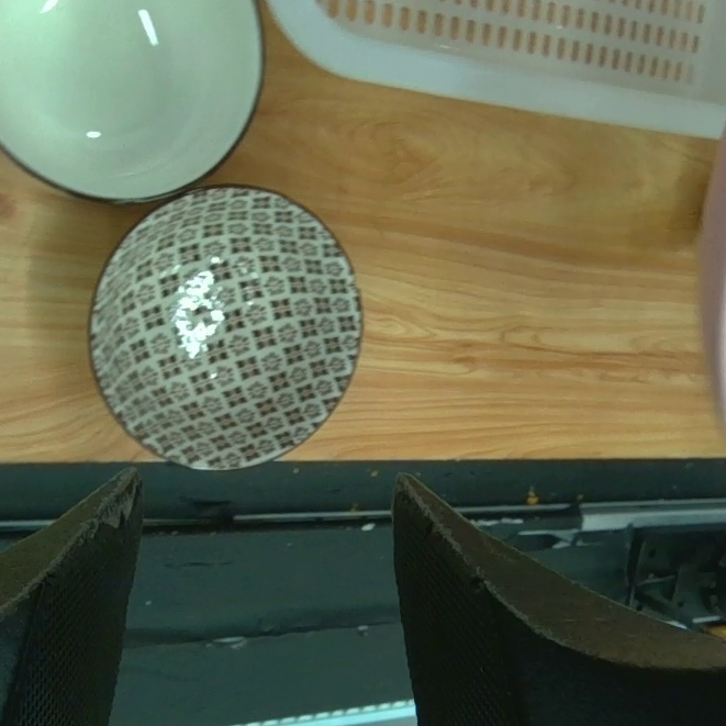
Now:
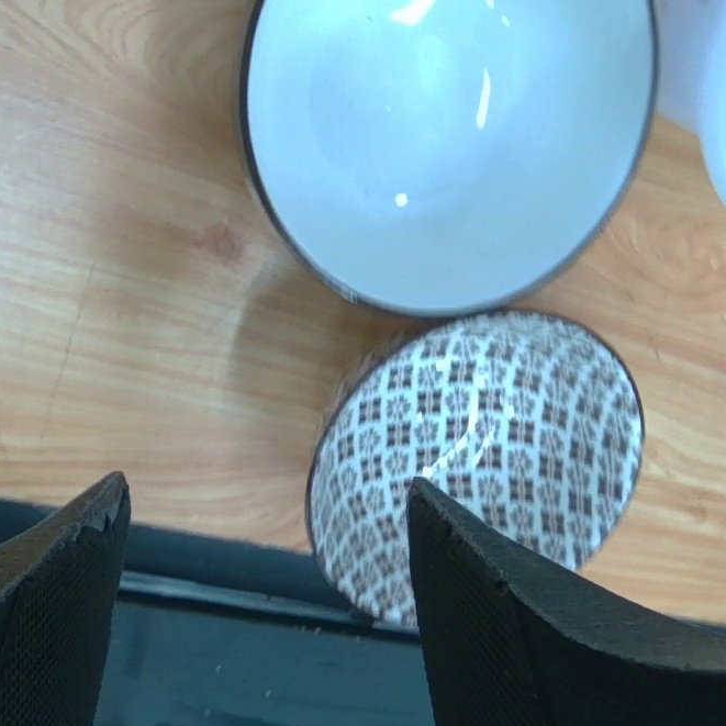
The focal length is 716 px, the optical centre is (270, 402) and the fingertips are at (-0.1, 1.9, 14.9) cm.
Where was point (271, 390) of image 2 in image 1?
[71, 321]
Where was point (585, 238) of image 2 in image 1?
[250, 117]
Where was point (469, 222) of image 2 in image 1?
[171, 137]
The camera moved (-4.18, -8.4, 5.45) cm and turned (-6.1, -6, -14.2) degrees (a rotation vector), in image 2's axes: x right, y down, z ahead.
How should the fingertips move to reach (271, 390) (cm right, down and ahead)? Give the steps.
Match in image 1: (71, 321)
Lens distortion: small
Without the rotation = (71, 321) rotated by (6.1, 6, 14.2) degrees = (181, 208)
Disparity in y = 208 - 390 = -182 px
Pixels from centre = 208 - 402 = -194 px
Depth = (focal length × move down - pixels from centre × move ahead) / disparity = (716 × (-8.4) - (-194) × 5.45) / (-182) = (-6014.4 - (-1057.3)) / (-182) = -4957.1 / (-182) = 27.2 cm
Right of the camera = (x - centre x) × depth / focal length = (271 - 270) × 27.2 / 716 = 0.0 cm
Down from the camera = (y - centre y) × depth / focal length = (390 - 402) × 27.2 / 716 = -0.5 cm
From the fingertips = (right, down, depth) - fingertips = (0.0, -0.5, 27.2) - (-0.1, 1.9, 14.9) = (0.1, -2.4, 12.3) cm
Between the fingers? no
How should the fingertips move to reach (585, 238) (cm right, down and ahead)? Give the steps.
Match in image 1: (250, 117)
Lens distortion: small
Without the rotation = (250, 117) rotated by (6.1, 6, 14.2) degrees = (410, 36)
Disparity in y = 36 - 238 = -202 px
Pixels from centre = 36 - 402 = -366 px
Depth = (focal length × move down - pixels from centre × move ahead) / disparity = (716 × (-8.4) - (-366) × 5.45) / (-202) = (-6014.4 - (-1994.7)) / (-202) = -4019.7 / (-202) = 19.9 cm
Right of the camera = (x - centre x) × depth / focal length = (585 - 270) × 19.9 / 716 = 8.8 cm
Down from the camera = (y - centre y) × depth / focal length = (238 - 402) × 19.9 / 716 = -4.6 cm
From the fingertips = (right, down, depth) - fingertips = (8.8, -4.6, 19.9) - (-0.1, 1.9, 14.9) = (8.9, -6.5, 5.0) cm
Between the fingers? no
